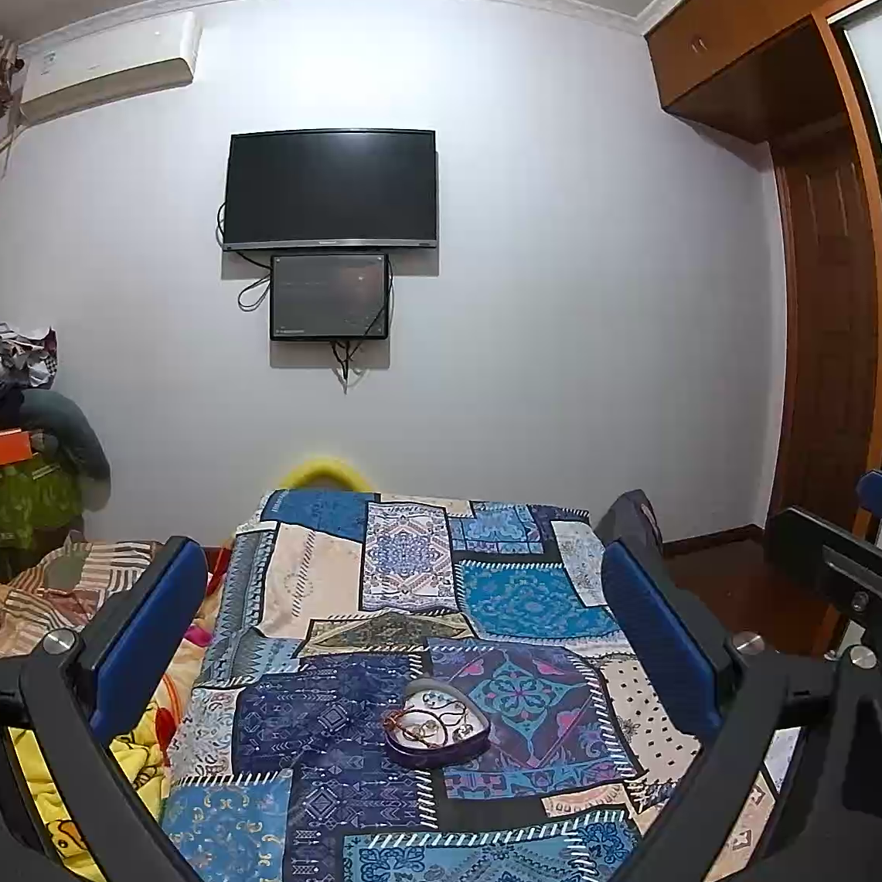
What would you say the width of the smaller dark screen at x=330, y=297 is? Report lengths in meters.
The smaller dark screen at x=330, y=297: about 0.405 meters.
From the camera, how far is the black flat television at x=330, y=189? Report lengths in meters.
1.471 meters.
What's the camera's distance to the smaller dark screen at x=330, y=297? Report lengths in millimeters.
Roughly 1518 millimeters from the viewpoint.
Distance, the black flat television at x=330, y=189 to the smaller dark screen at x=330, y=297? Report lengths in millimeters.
approx 377 millimeters
